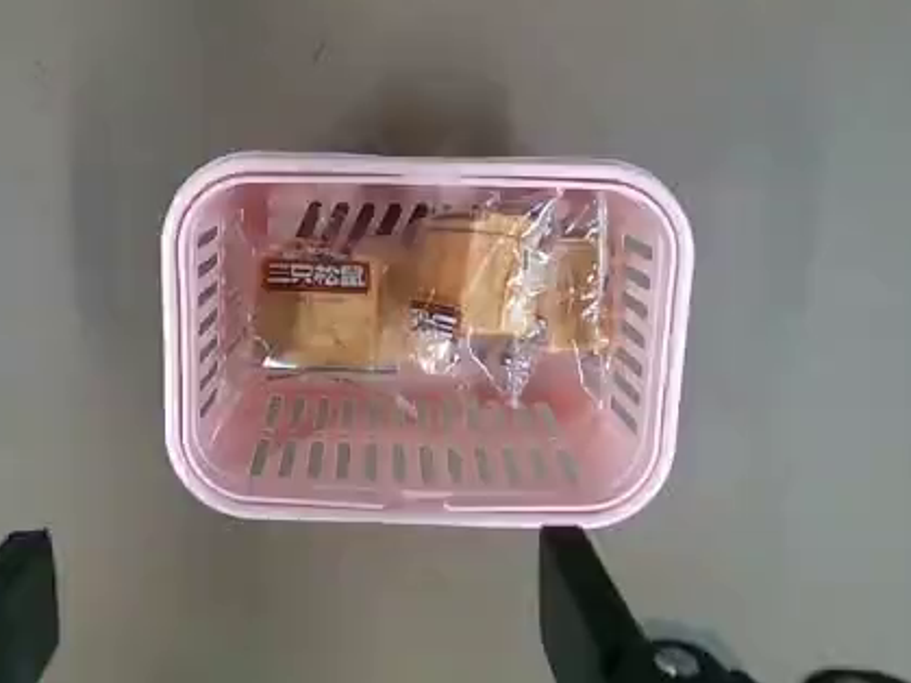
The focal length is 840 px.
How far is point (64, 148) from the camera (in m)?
0.587
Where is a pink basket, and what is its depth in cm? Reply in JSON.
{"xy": [312, 446], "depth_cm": 52.3}
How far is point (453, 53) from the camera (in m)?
0.565
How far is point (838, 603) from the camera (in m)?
0.621
